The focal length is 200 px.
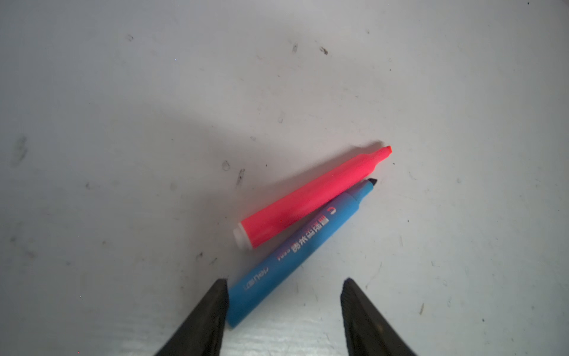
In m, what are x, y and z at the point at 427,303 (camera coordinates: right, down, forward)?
(0.107, 0.090, 0.148)

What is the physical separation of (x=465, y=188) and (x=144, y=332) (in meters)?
0.25

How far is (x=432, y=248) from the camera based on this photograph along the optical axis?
0.16 m

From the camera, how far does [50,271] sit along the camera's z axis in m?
0.09

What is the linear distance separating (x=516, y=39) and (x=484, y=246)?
0.24 metres

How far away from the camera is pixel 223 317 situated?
9.0cm

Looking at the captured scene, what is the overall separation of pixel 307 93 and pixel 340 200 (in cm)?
7.2

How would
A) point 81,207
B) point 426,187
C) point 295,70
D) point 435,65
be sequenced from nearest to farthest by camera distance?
point 81,207 → point 295,70 → point 426,187 → point 435,65

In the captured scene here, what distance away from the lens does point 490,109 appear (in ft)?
0.67

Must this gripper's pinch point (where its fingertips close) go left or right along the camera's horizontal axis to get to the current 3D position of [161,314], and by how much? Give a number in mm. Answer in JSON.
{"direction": "left", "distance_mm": 59}

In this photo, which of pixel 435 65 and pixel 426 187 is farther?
pixel 435 65

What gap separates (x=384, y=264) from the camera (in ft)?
0.46

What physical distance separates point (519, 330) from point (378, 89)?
0.758 feet

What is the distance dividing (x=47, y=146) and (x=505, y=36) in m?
0.42

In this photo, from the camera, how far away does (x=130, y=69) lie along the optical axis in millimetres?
108

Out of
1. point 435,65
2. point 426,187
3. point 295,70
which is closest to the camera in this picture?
point 295,70

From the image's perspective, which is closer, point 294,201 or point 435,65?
point 294,201

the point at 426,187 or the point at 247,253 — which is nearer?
the point at 247,253

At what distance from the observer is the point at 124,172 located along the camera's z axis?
0.10 m

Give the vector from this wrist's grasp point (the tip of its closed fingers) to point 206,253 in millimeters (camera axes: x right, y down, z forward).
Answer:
(-41, -11, 14)

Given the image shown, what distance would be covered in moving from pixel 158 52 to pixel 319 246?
139 millimetres

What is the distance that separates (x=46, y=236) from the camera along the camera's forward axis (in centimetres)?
8.9

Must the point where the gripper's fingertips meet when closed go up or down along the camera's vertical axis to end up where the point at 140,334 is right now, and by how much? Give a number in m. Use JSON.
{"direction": "down", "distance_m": 0.021}

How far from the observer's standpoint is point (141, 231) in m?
0.10

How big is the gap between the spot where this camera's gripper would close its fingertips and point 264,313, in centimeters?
3.2

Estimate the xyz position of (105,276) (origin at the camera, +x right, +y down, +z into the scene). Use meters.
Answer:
(-0.084, 0.045, 0.094)

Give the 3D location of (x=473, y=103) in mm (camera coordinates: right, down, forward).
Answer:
(188, -64, 197)
